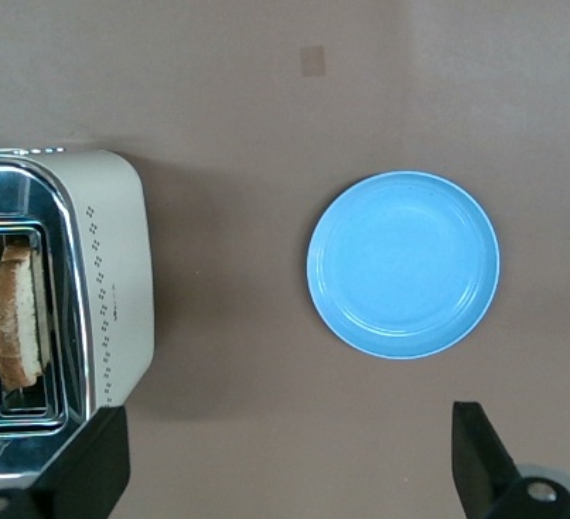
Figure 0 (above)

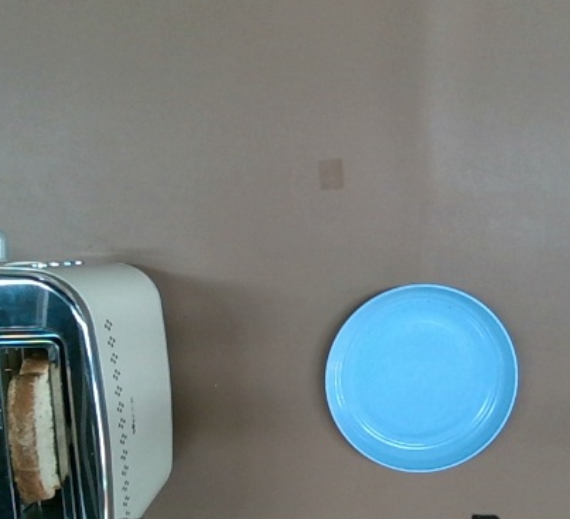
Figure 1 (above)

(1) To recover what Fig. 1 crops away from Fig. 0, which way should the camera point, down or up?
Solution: Down
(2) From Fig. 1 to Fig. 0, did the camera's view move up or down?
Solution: Down
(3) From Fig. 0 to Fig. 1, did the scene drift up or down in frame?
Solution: Down
